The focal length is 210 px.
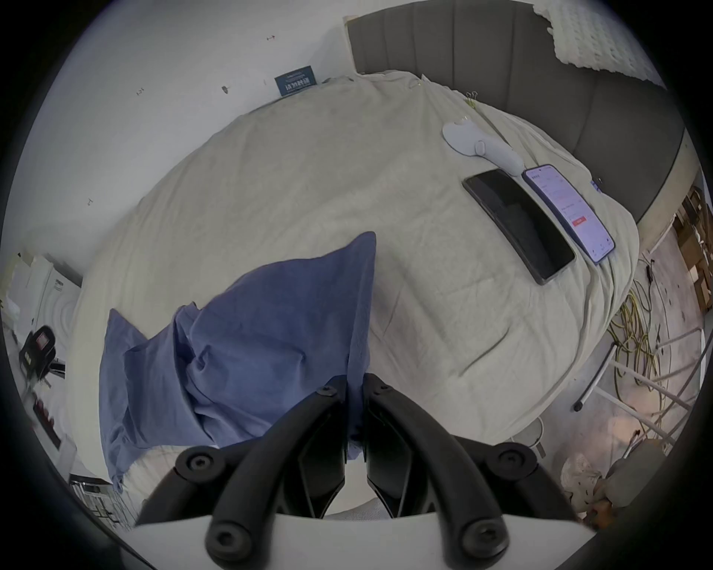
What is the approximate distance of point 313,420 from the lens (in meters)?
0.07

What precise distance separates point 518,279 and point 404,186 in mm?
167

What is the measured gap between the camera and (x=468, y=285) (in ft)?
0.59

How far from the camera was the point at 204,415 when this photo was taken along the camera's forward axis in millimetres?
150

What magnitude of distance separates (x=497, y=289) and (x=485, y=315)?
0.099 ft

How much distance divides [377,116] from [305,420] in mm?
450

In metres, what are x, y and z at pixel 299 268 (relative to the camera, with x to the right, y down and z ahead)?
(-0.056, -0.017, 0.202)

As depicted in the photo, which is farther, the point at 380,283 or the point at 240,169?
the point at 240,169

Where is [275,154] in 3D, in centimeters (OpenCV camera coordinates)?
(-15.2, -24.7, 32.8)

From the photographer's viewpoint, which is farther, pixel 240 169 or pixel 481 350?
pixel 240 169

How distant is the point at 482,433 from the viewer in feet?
0.43

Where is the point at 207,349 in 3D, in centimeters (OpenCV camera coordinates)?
(-14.8, 6.3, 17.0)

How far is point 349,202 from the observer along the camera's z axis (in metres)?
0.24

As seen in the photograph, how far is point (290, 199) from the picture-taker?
26.0cm

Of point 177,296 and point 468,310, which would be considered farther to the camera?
point 177,296

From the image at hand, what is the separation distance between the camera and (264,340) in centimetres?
17.5

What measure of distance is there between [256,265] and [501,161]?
0.35 meters

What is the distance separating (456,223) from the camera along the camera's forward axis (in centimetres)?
20.6

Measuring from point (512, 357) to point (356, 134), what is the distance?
0.38 metres

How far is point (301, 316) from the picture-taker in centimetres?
18.2

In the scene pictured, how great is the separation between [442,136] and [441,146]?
3.0 cm

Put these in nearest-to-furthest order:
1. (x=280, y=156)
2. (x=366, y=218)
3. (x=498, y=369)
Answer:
(x=498, y=369) → (x=366, y=218) → (x=280, y=156)

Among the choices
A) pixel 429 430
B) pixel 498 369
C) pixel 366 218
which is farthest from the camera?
pixel 366 218
